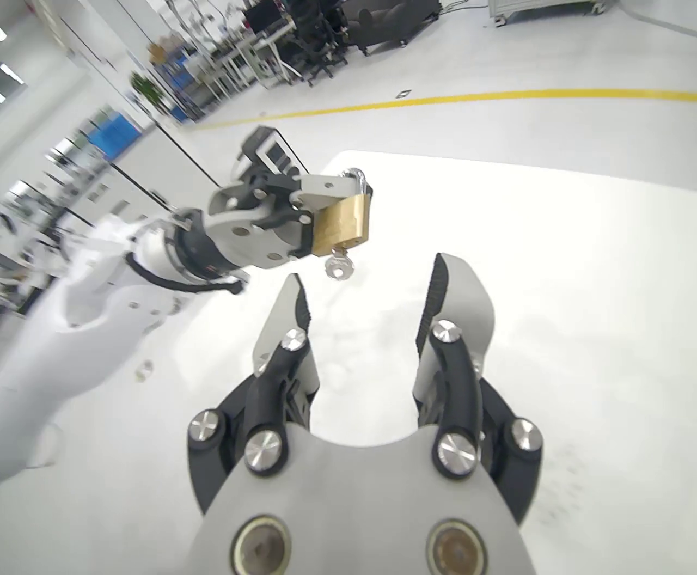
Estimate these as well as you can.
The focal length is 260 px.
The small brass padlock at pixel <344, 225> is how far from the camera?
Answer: The depth is 17.3 centimeters.
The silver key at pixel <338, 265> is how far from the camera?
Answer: The depth is 19.4 centimeters.
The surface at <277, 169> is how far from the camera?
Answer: The depth is 27.0 centimeters.
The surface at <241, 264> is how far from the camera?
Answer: The depth is 22.8 centimeters.
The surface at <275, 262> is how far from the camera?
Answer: The depth is 23.0 centimeters.
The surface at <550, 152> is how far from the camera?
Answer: The depth is 124.6 centimeters.
